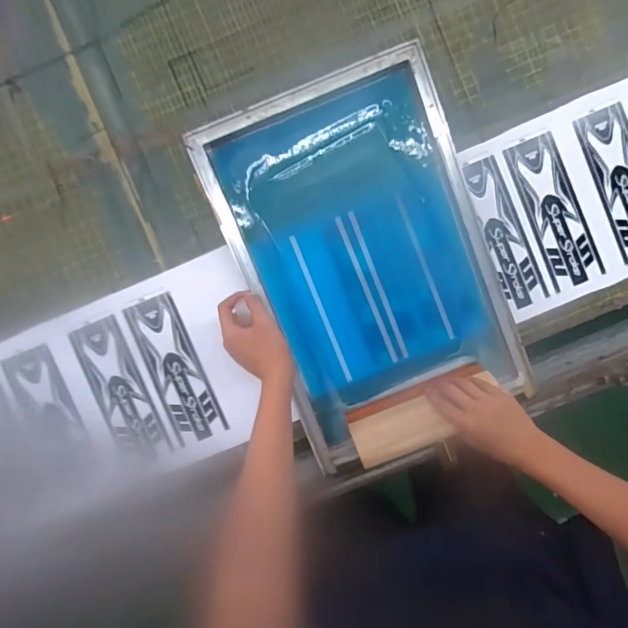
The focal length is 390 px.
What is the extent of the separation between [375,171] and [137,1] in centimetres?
52.7

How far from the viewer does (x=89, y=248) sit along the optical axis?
729 mm

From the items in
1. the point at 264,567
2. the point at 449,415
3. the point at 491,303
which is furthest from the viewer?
the point at 491,303

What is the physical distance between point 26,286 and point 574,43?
1086 mm

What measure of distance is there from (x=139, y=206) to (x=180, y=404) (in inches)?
14.58

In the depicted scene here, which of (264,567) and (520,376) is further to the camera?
(520,376)

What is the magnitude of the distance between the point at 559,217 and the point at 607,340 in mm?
244

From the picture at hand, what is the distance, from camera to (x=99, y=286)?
726 millimetres

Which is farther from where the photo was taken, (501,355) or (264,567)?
(501,355)

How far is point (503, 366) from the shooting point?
27.30 inches

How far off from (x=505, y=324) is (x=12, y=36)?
101.4 centimetres

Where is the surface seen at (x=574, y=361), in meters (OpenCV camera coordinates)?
(0.472, 0.087, 0.714)

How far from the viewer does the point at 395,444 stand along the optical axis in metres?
0.60

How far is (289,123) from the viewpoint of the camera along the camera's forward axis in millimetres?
647

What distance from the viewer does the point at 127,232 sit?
2.353ft

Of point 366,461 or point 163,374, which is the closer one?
point 366,461

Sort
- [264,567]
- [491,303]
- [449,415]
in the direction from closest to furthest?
1. [264,567]
2. [449,415]
3. [491,303]

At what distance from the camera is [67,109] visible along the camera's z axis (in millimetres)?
711

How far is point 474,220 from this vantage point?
2.176 feet

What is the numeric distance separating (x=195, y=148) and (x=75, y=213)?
0.27m

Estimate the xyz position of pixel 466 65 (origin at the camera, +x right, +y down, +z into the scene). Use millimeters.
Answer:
(269, -440, 700)

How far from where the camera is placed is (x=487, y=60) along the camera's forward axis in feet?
2.29

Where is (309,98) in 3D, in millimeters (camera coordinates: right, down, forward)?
(-8, -347, 638)
